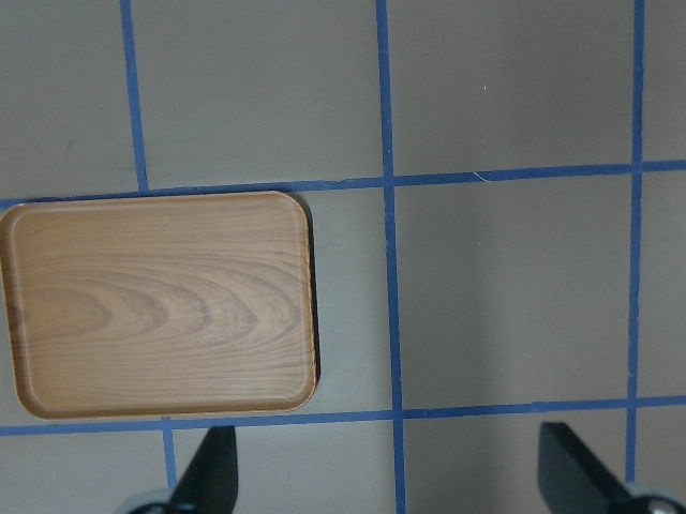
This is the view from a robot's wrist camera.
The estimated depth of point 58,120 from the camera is 49.0 cm.
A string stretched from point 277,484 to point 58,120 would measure 43.6 cm.
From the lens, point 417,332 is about 51.1 cm away.
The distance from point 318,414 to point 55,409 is 27.9 cm.
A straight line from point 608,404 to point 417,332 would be 21.4 cm long.
